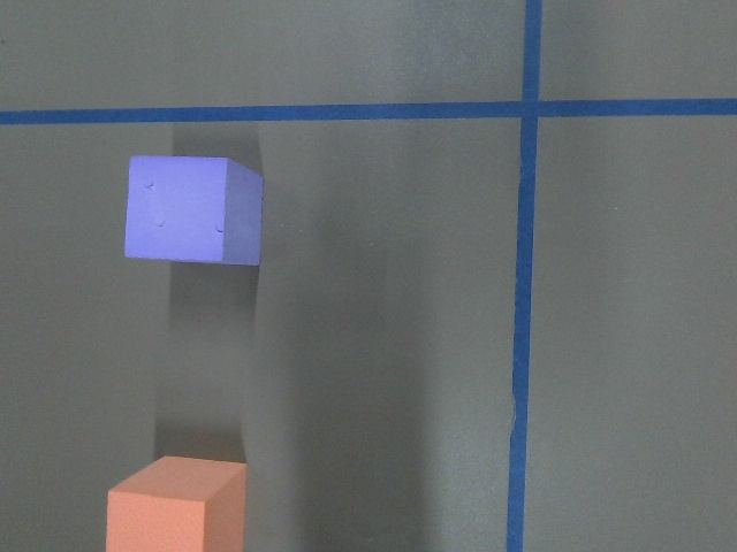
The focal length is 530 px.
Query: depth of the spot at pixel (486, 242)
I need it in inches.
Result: Around 13 inches.
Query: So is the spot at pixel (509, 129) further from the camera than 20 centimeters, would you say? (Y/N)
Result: Y.
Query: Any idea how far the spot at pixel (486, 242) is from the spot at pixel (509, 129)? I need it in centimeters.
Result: Around 7 centimeters.
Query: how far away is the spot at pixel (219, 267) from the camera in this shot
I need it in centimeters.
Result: Around 37 centimeters.
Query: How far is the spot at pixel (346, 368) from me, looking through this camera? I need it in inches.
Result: Around 14 inches.
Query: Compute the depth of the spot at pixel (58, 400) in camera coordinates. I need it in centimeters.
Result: Around 38 centimeters.
